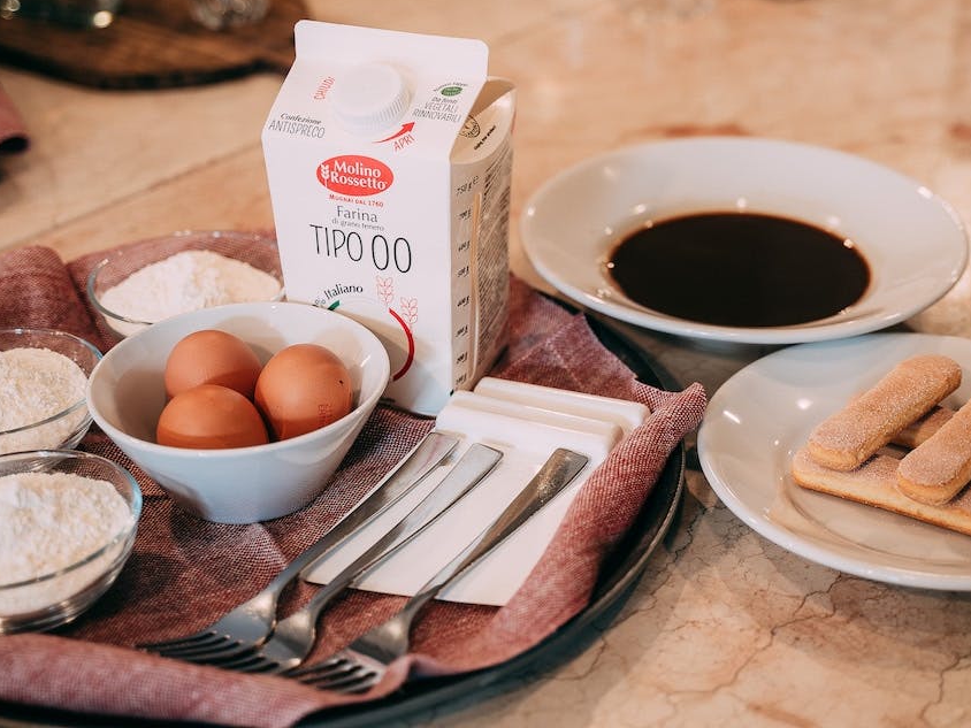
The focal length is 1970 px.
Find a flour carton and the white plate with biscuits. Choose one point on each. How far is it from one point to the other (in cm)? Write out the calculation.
Flour carton: pixel (396, 196), depth ≈ 90.5 cm
White plate with biscuits: pixel (896, 539), depth ≈ 87.0 cm
Gap across the image ≈ 27.1 cm
Depth gap = 90.5 - 87.0 = 3.5 cm
Straight-line distance = sqrt(gap across the image^2 + depth gap^2) = sqrt(27.1^2 + 3.5^2) = 27.3 cm
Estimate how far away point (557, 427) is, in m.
0.92
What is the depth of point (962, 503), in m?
0.87
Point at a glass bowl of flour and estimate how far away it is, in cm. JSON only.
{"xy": [10, 539], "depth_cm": 81.8}
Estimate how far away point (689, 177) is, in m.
1.16
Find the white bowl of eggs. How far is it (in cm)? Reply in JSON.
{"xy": [239, 403], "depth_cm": 87.8}
